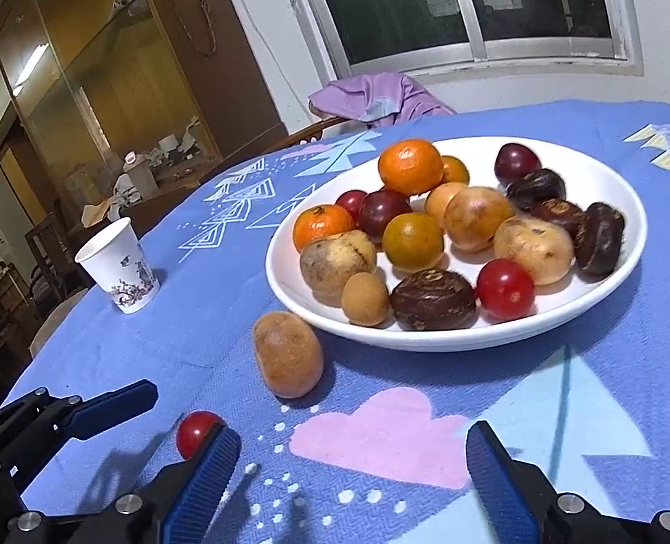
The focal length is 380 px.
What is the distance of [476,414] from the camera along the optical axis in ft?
0.494

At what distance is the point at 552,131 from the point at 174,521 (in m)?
0.488

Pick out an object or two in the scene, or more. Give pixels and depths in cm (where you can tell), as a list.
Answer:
- bowl (621, 272): 13.9 cm
- tomato (197, 431)
- brown fruit (288, 354): 17.4 cm

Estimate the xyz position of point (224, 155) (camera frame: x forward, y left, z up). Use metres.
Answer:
(1.208, 0.371, 0.402)

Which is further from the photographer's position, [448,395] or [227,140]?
[227,140]

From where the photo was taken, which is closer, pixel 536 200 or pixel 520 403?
pixel 520 403

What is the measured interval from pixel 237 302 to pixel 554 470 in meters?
0.250

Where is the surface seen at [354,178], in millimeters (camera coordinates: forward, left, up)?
(342, -17, 86)

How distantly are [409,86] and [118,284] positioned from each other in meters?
0.946

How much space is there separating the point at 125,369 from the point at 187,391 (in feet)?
0.310

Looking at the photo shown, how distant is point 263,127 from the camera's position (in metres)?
1.385

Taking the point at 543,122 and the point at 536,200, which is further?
the point at 543,122

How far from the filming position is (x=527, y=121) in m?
0.425

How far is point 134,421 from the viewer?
225 millimetres

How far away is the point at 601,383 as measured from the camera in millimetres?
138

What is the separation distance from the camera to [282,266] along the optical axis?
25.3 centimetres

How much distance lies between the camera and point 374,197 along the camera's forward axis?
0.264 meters

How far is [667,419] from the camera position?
0.108 m
